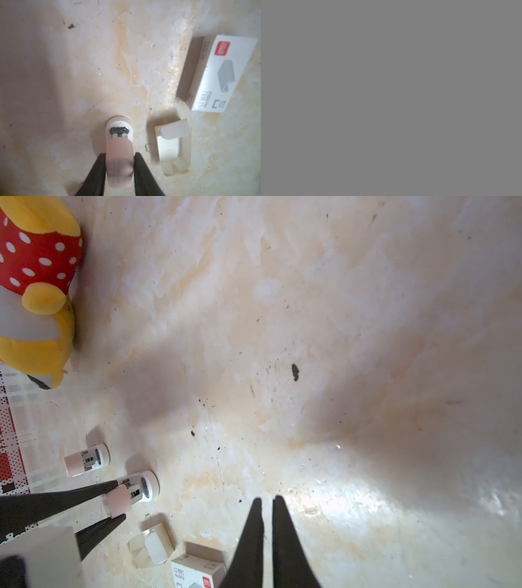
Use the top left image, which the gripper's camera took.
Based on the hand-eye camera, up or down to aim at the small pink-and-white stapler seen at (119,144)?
up

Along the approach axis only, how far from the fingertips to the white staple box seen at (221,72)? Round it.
0.02 m

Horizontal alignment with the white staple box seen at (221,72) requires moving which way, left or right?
right

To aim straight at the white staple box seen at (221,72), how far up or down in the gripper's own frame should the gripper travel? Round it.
0.07 m up

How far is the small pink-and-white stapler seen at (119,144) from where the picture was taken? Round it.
0.09 m

